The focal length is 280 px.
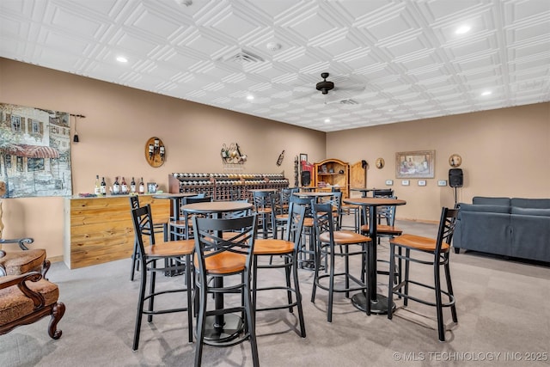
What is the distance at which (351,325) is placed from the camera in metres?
2.43

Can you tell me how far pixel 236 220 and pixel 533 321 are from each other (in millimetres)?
2840

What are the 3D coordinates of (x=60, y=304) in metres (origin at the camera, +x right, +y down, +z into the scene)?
(-1.75, 0.99, 2.26)

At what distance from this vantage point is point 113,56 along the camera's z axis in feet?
12.6

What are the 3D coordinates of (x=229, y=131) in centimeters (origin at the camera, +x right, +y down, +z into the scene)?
(-115, -134, 704)

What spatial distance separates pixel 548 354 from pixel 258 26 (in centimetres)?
388

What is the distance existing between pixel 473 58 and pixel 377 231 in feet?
9.70

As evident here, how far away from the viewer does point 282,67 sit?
4.25 metres

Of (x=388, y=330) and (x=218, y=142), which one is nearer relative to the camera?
(x=388, y=330)

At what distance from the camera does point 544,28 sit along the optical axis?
3.13m

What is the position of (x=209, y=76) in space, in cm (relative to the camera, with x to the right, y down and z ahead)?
(-110, -179, 461)

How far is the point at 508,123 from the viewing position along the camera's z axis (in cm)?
680

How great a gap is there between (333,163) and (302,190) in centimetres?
166

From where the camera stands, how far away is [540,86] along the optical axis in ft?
16.9

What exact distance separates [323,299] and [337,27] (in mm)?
3012

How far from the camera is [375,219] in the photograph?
8.93 ft

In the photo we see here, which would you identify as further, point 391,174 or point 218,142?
point 391,174

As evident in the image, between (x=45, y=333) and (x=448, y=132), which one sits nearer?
(x=45, y=333)

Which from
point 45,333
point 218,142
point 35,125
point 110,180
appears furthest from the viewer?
point 218,142

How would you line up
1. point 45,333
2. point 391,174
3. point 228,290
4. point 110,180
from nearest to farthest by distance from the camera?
1. point 228,290
2. point 45,333
3. point 110,180
4. point 391,174

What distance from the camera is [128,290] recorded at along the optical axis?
3.22 metres

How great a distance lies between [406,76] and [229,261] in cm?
438

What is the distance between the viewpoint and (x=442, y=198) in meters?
7.82
